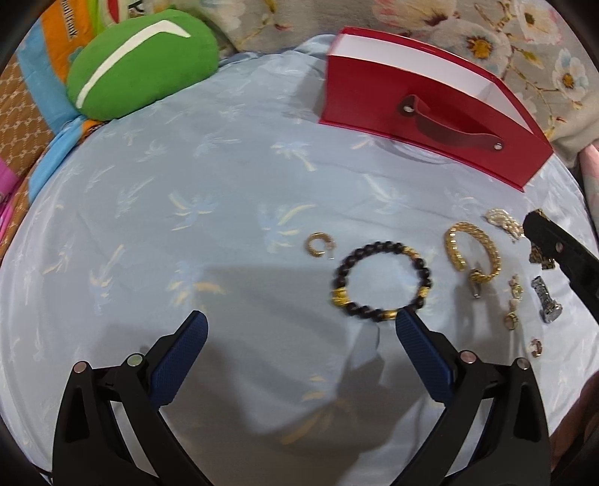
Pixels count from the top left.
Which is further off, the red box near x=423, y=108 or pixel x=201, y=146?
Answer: Pixel x=201, y=146
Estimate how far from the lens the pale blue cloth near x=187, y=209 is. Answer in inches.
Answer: Approx. 6.7 in
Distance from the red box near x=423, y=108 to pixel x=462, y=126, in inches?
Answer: Approx. 2.3 in
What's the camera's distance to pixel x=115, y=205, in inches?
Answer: Approx. 6.8 in
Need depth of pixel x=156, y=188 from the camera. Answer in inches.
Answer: Approx. 7.3 in
